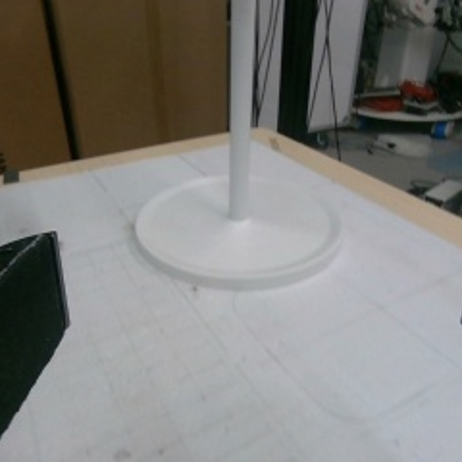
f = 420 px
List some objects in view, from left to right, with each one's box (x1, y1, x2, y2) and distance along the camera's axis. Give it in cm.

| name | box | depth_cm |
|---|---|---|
| brown cardboard box | [50, 0, 227, 158] | 183.5 |
| white round base stand | [135, 177, 343, 291] | 39.7 |

